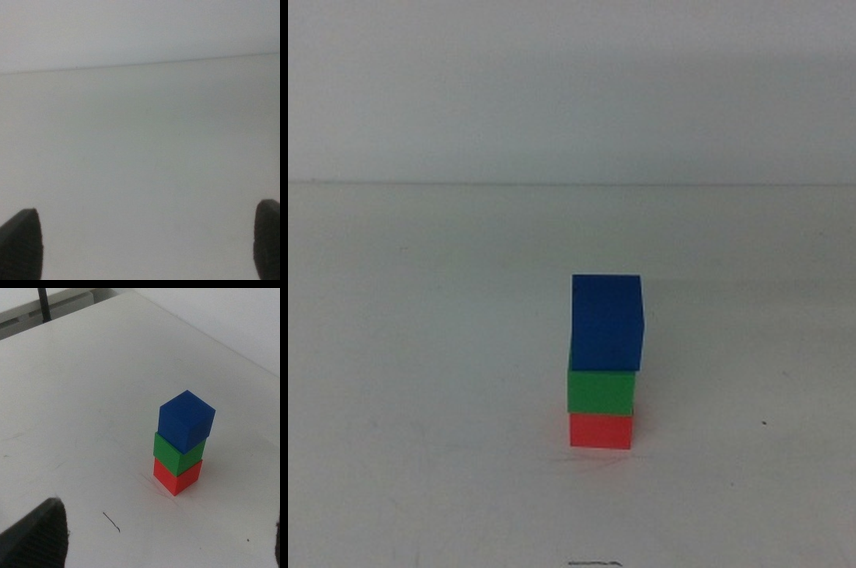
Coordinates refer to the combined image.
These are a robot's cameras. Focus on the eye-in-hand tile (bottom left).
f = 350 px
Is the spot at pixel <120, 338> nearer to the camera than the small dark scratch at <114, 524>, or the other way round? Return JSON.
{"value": "small dark scratch at <114, 524>"}
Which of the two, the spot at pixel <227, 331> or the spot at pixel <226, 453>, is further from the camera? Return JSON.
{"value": "spot at pixel <227, 331>"}
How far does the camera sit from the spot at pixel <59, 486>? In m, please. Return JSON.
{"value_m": 0.529}
